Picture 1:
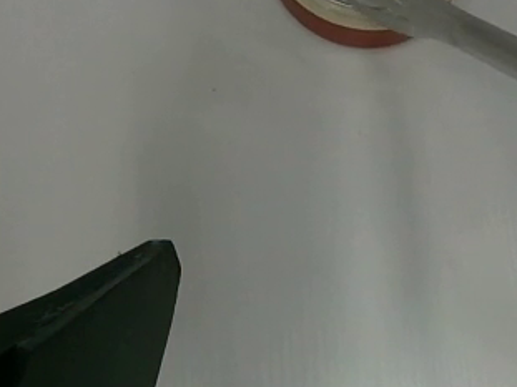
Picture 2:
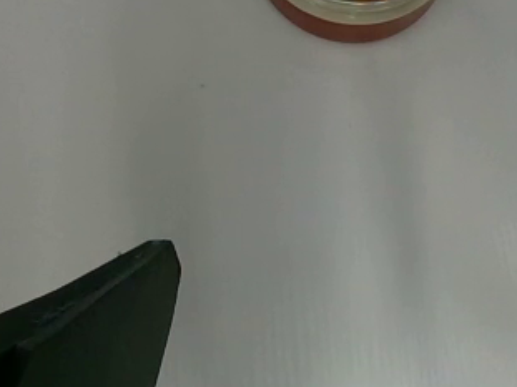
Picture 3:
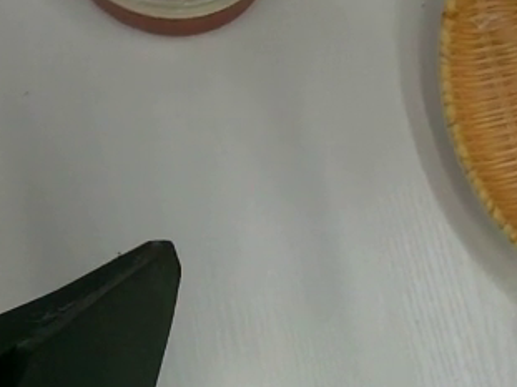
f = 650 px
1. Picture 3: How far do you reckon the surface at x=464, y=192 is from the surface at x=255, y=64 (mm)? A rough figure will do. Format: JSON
{"value_mm": 149}
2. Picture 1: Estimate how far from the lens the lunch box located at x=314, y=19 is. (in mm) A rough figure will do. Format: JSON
{"value_mm": 351}
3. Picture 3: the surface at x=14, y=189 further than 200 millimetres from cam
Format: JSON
{"value": true}
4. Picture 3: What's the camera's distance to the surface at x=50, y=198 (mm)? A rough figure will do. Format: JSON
{"value_mm": 361}
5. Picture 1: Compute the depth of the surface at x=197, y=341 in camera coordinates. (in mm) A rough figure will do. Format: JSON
{"value_mm": 352}
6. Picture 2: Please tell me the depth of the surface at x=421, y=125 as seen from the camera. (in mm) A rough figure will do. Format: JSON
{"value_mm": 365}
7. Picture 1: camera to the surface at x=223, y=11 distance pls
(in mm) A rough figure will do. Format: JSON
{"value_mm": 380}
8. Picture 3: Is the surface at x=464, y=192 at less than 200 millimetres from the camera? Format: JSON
{"value": false}
